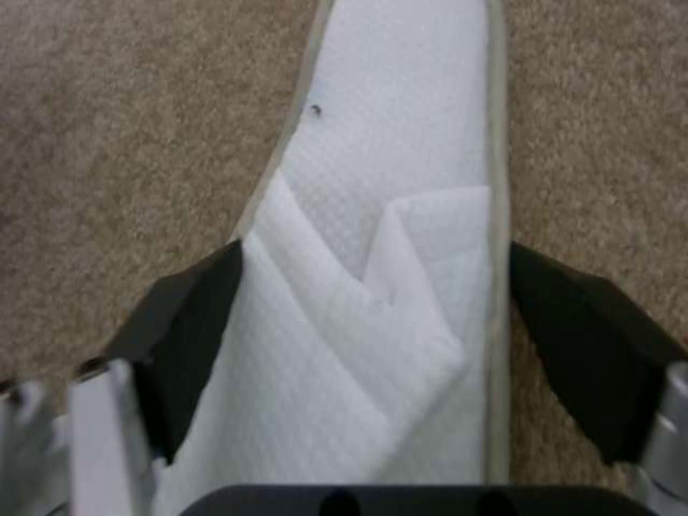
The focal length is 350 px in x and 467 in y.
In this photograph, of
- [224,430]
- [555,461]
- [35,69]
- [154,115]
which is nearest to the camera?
[555,461]

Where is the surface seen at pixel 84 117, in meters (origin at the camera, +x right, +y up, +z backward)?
(-0.144, 0.058, -0.187)

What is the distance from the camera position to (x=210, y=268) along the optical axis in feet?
0.351

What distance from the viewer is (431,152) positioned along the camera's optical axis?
14.0 cm

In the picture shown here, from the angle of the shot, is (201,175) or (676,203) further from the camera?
(201,175)

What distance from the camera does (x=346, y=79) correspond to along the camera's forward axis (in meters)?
0.156

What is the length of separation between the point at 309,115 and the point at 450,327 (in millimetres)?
92

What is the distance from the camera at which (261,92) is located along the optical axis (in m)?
0.167

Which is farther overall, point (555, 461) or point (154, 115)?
point (154, 115)

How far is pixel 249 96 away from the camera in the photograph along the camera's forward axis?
0.167 metres

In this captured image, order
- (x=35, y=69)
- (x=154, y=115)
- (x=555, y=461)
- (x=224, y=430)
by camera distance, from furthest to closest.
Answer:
(x=35, y=69), (x=154, y=115), (x=224, y=430), (x=555, y=461)

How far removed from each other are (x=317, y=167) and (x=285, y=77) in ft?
0.149

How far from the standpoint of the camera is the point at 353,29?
0.528 ft

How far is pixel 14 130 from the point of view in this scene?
0.641 ft

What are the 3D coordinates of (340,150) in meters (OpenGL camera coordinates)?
(-0.003, 0.034, -0.147)

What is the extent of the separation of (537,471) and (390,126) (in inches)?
4.23

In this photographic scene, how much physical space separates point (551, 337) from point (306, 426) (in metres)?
0.079

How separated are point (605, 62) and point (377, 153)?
92 mm

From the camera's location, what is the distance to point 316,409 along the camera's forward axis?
115 mm

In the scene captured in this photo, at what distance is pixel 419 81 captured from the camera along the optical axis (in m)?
0.150

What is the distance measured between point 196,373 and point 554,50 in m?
0.161

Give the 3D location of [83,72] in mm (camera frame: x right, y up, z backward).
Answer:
(-155, 82, -201)
